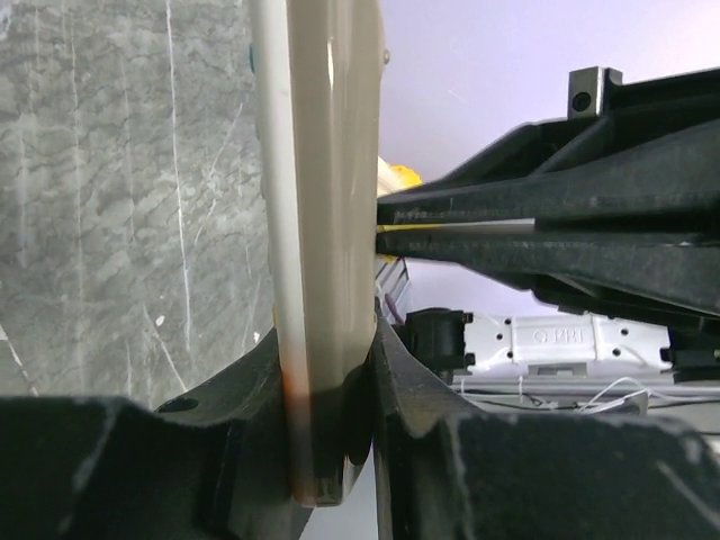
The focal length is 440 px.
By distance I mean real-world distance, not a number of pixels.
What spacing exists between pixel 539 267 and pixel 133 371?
0.818ft

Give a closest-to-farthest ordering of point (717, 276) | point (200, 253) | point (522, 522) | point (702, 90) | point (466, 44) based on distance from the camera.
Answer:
point (522, 522) < point (717, 276) < point (702, 90) < point (200, 253) < point (466, 44)

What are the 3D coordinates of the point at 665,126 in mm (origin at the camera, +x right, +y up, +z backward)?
(82, 39, -117)

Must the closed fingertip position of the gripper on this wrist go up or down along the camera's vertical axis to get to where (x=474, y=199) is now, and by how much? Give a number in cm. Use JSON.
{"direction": "up", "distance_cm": 3.5}

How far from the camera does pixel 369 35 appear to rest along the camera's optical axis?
7.4cm

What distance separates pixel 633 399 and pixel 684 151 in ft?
2.537

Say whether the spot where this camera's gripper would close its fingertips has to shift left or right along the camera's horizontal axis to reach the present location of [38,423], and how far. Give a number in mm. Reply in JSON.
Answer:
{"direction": "left", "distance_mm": 19}

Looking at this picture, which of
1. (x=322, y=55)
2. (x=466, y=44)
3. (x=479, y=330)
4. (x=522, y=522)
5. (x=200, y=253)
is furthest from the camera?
(x=466, y=44)

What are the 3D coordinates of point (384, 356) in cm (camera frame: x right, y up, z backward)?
(0.6, -2.0, -10.6)

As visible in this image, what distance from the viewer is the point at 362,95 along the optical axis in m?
0.076

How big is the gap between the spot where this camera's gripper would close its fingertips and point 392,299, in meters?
0.589

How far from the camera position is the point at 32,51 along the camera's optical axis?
22.6cm

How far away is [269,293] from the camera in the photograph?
0.407 m

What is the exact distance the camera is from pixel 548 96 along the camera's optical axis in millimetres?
648

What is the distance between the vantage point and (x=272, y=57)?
0.067 metres

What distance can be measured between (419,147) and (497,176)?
2.090ft

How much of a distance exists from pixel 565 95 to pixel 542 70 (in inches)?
1.93

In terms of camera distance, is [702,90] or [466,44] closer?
[702,90]

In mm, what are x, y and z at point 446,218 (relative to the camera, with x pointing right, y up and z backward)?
(22, 13, -109)

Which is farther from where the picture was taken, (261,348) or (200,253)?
(200,253)

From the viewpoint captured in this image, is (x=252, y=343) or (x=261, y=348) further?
(x=252, y=343)

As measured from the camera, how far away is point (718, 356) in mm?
399

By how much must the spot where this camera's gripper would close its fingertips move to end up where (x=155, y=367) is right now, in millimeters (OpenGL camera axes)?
(-124, -43, -130)

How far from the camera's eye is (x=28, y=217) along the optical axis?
0.216 meters

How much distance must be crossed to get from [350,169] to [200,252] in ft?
0.904

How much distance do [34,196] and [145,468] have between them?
0.774 feet

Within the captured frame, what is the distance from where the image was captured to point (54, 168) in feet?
0.757
